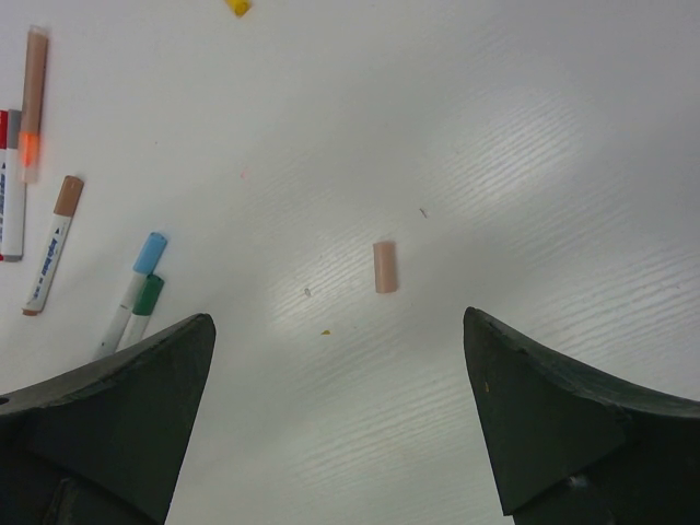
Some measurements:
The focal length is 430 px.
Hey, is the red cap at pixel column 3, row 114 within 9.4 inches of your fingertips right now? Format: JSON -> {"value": false}
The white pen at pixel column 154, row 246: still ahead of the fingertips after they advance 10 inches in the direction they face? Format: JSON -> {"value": false}
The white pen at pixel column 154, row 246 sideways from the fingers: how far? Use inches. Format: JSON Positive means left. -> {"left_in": 5.4}
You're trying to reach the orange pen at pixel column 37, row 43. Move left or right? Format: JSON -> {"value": "left"}
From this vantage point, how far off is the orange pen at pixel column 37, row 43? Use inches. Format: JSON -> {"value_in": 12.8}
